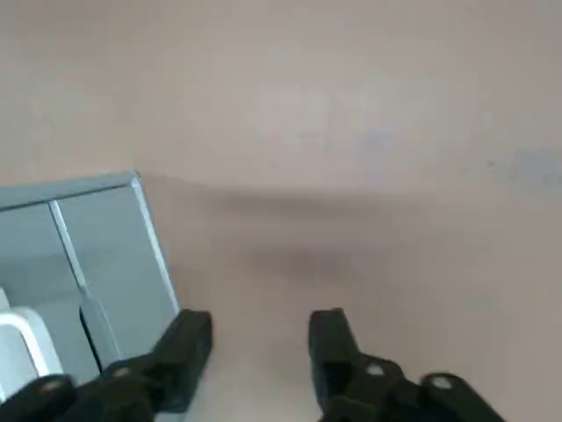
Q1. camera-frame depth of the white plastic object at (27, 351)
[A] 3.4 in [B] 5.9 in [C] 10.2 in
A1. C

